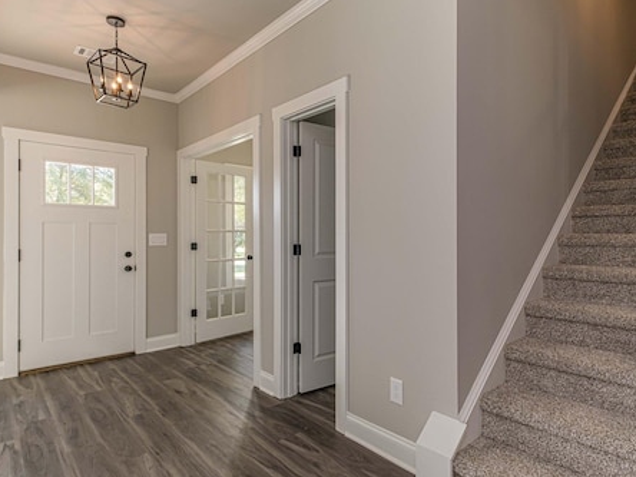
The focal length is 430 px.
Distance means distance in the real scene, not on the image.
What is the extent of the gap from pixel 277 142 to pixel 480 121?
153 cm

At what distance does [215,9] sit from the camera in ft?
9.61

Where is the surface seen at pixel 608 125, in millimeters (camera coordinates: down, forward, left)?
(-904, 3252, -2319)

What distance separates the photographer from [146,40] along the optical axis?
3402 mm

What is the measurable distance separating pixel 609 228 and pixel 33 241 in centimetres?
447

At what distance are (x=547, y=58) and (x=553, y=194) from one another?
0.83m

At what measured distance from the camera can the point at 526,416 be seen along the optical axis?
1.87 m

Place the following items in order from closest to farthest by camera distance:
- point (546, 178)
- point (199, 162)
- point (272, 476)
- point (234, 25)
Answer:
1. point (272, 476)
2. point (546, 178)
3. point (234, 25)
4. point (199, 162)

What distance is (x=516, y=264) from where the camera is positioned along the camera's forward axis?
7.53 feet

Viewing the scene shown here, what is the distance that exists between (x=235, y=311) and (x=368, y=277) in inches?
117

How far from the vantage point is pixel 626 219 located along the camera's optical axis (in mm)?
2587

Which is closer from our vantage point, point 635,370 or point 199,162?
point 635,370

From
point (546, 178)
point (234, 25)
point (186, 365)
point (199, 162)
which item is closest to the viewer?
point (546, 178)

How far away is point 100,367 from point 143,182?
1.78 meters

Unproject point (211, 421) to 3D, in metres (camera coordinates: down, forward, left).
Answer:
(1.16, 2.76, 0.66)

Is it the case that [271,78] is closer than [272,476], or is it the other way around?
[272,476]

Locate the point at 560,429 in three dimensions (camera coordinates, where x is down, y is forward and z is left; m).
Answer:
(0.81, 1.75, -1.03)

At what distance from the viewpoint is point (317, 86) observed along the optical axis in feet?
9.00

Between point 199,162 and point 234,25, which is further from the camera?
point 199,162

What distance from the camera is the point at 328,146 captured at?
3282mm

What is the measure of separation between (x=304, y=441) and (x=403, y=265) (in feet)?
3.85

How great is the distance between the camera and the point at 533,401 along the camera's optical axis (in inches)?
77.3

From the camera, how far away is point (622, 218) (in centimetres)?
259
